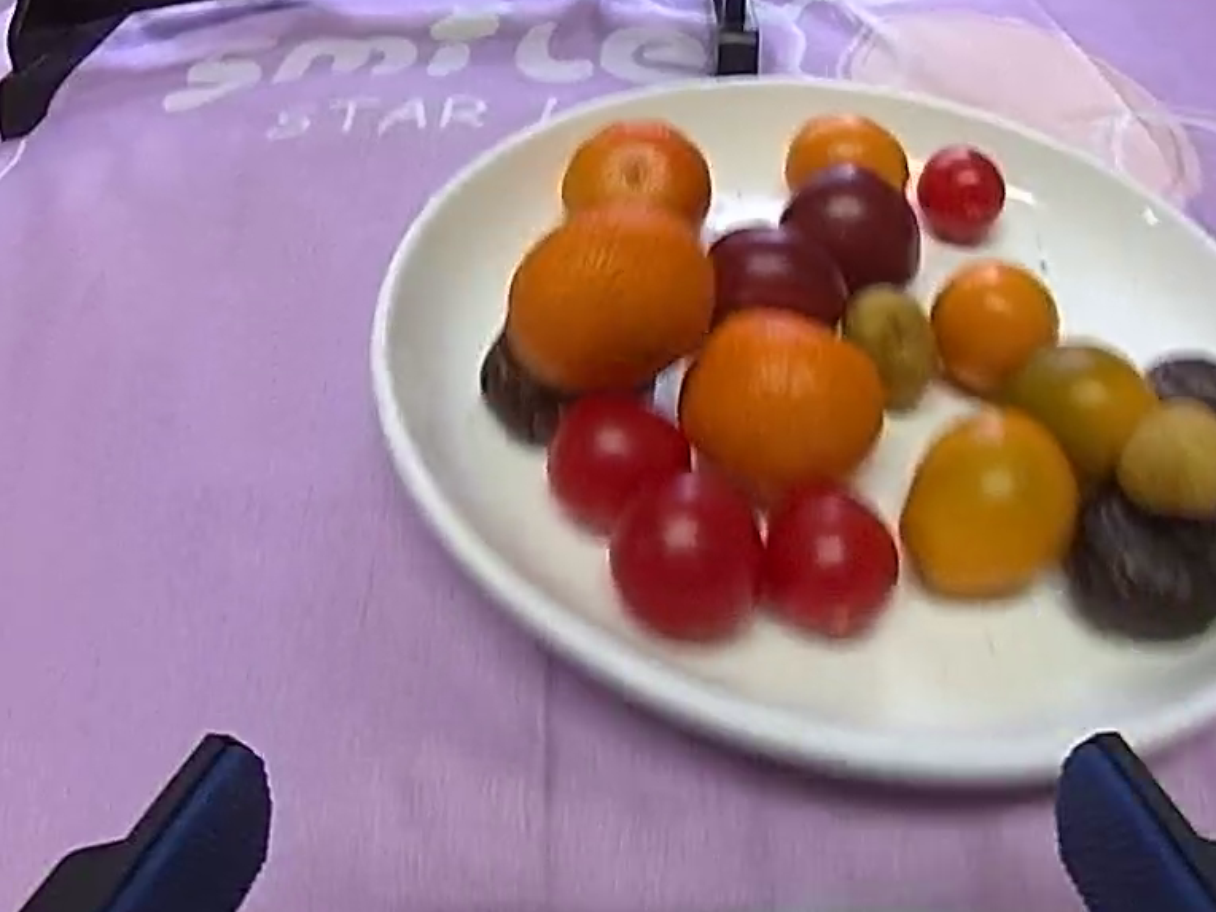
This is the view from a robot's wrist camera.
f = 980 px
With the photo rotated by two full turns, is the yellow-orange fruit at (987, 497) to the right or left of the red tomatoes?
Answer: Right
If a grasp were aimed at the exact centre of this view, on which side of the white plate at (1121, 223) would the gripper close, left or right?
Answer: Left
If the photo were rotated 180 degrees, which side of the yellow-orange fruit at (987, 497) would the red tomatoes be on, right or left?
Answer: Right
